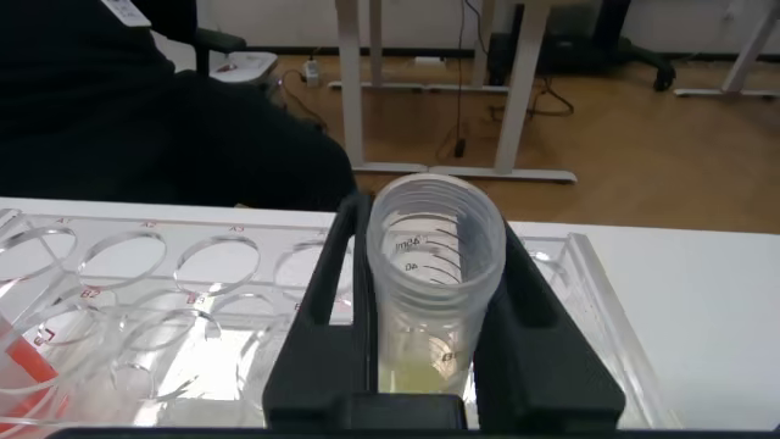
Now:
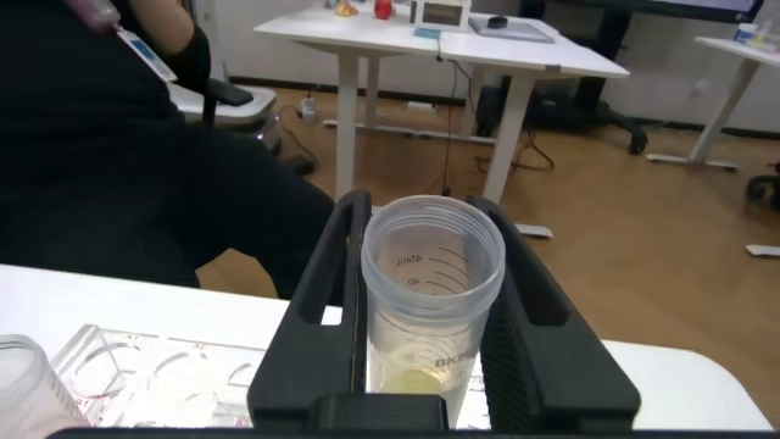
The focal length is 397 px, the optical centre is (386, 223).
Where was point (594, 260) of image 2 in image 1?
[622, 201]
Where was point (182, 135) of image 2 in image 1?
[172, 82]
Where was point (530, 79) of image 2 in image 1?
[545, 6]
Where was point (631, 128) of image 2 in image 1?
[657, 63]
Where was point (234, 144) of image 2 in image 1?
[230, 92]
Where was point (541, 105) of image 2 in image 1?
[556, 47]
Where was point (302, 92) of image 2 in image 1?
[304, 56]
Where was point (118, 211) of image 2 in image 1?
[108, 162]
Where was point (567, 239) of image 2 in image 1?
[591, 183]
